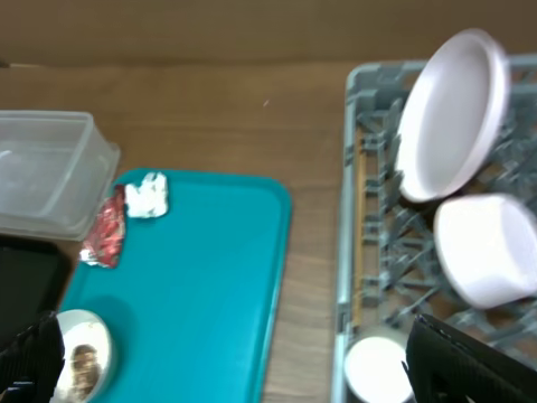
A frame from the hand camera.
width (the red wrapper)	47 mm
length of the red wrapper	128 mm
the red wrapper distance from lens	542 mm
